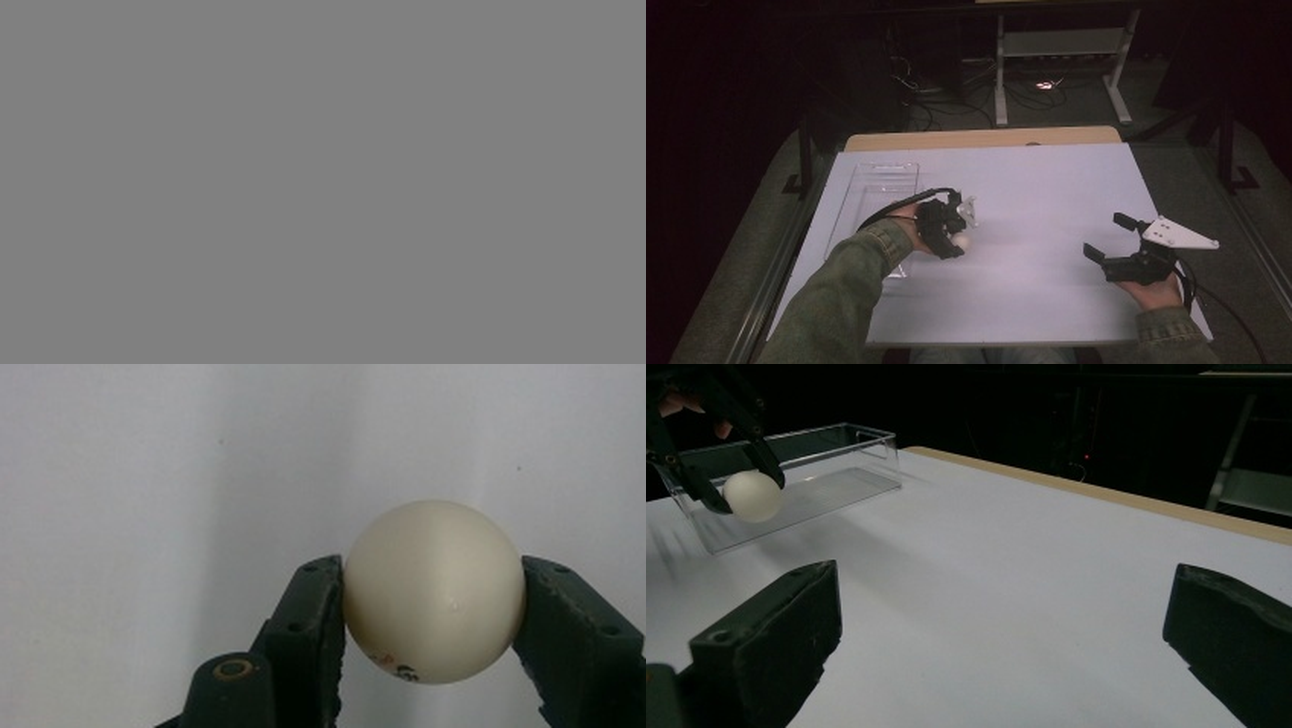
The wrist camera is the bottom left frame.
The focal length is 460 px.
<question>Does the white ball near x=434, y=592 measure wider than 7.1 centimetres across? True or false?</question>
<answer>false</answer>
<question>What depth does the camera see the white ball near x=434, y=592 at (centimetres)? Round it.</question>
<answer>8</answer>
